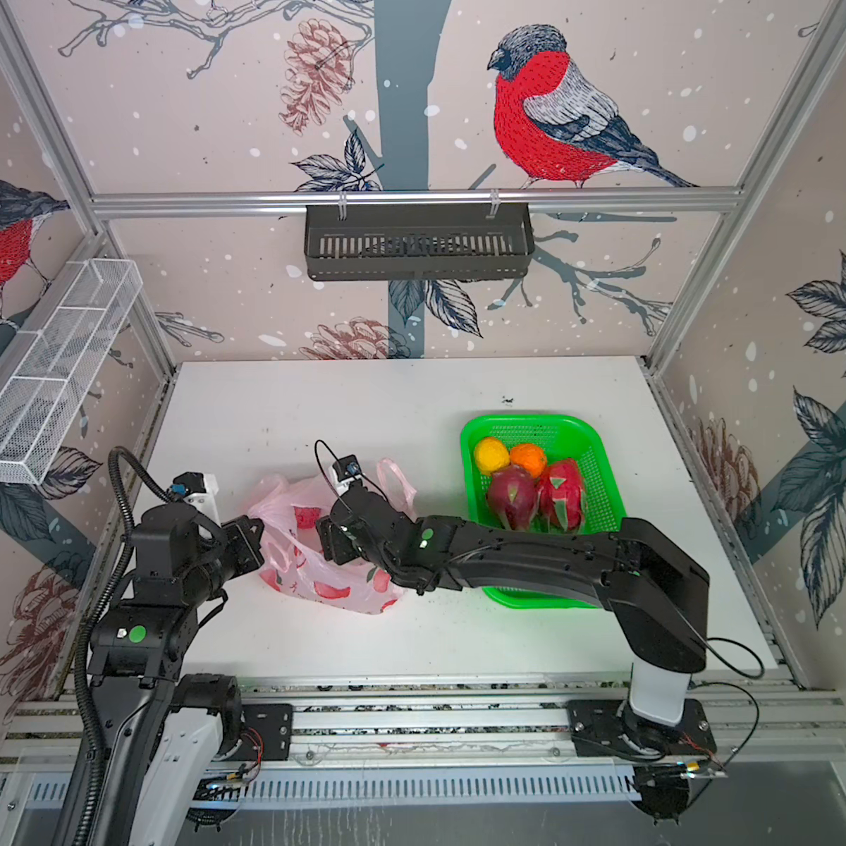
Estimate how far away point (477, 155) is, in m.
0.94
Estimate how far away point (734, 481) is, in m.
1.00
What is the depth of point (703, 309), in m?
1.12
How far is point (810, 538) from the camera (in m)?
0.81
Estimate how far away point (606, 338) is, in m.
1.24
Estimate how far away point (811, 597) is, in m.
0.82
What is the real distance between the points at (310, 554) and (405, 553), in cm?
18.0
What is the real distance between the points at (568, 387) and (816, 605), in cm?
60.6
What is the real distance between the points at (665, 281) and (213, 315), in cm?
101.7
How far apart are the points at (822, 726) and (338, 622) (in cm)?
73.9
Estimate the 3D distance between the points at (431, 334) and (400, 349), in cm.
8.8
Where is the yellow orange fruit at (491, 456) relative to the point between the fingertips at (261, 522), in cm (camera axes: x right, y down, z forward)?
38.7, -7.3, 24.3
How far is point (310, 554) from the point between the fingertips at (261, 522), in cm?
8.6
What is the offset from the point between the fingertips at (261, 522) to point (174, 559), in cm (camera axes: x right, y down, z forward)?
-3.7, -1.1, -21.7
